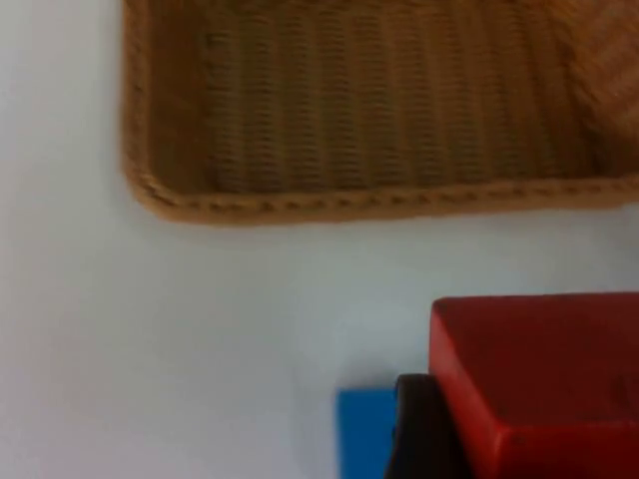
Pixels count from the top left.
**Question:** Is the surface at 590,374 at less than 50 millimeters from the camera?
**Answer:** no

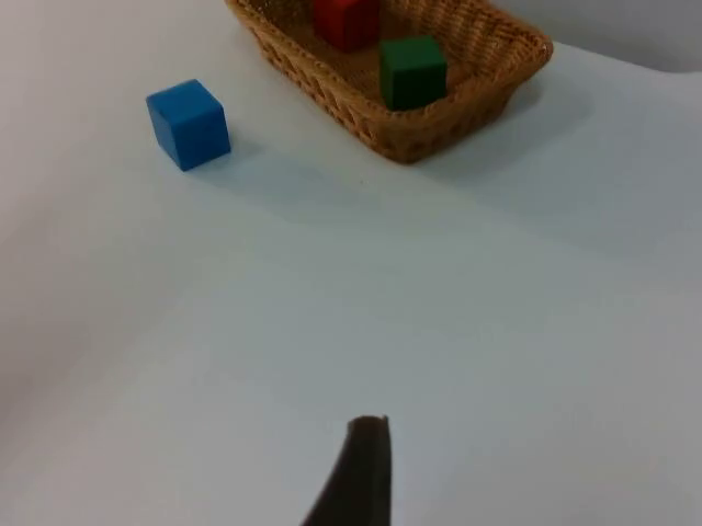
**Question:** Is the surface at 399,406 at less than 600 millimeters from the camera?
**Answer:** yes

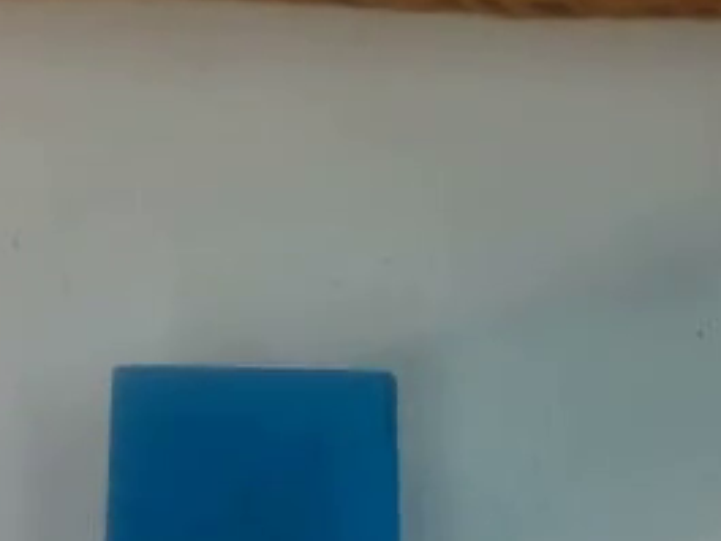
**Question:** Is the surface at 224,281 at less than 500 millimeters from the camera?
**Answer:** yes

